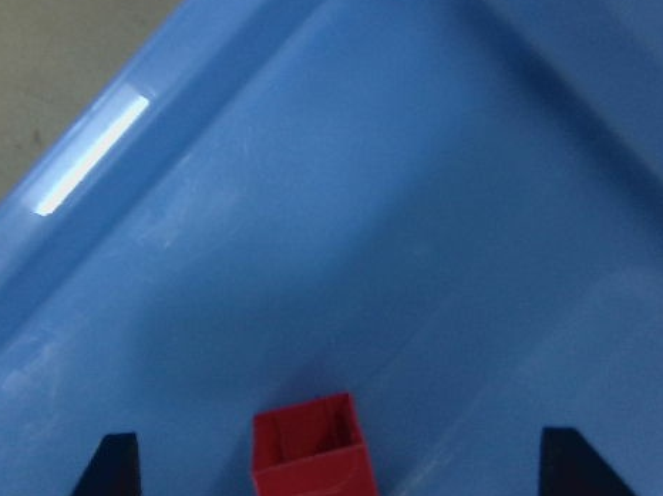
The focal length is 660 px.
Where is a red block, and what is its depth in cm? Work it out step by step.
Location: (313, 476)
Edges: (257, 495), (371, 468)
Apparent span = √((371 − 257)² + (495 − 468)²) = 117 px
True span ≈ 2.9 cm
Distance from the camera = focal length × true span / apparent span = 660 × 2.9 / 117 = 16.4 cm
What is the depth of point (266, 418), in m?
0.200
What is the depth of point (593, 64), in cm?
18.0
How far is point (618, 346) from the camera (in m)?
0.207
